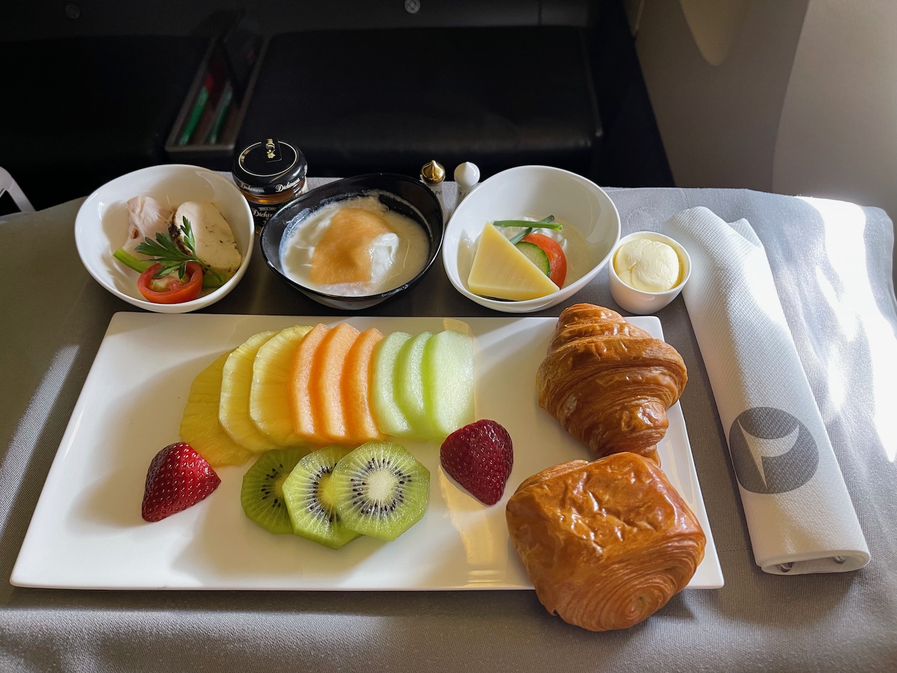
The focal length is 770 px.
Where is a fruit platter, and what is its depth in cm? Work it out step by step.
Position in the image: (222, 523)
Edges: (44, 491), (690, 453)
Span in pixels = sqrt((690 - 44)^2 + (491 - 453)^2) = 647 px
True span ≈ 29.6 cm
Depth = focal length * true span / span in pixels = 770 * 29.6 / 647 = 35.2 cm
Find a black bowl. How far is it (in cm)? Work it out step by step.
Position in the image: (341, 193)
Edges: (262, 252), (439, 206)
Span in pixels = sqrt((439 - 262)^2 + (252 - 206)^2) = 183 px
True span ≈ 10.3 cm
Depth = focal length * true span / span in pixels = 770 * 10.3 / 183 = 43.3 cm
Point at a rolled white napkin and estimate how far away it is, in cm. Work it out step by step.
Position in the image: (765, 404)
Edges: (701, 207), (821, 571)
Span in pixels = sqrt((821 - 701)^2 + (571 - 207)^2) = 383 px
True span ≈ 18.3 cm
Depth = focal length * true span / span in pixels = 770 * 18.3 / 383 = 36.8 cm
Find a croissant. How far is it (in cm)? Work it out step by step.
Position in the image: (604, 540)
Edges: (505, 513), (697, 565)
Span in pixels = sqrt((697 - 505)^2 + (565 - 513)^2) = 199 px
True span ≈ 8.0 cm
Depth = focal length * true span / span in pixels = 770 * 8.0 / 199 = 31.0 cm
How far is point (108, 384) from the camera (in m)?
0.39
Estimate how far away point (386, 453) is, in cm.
35.7
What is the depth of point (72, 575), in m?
0.33
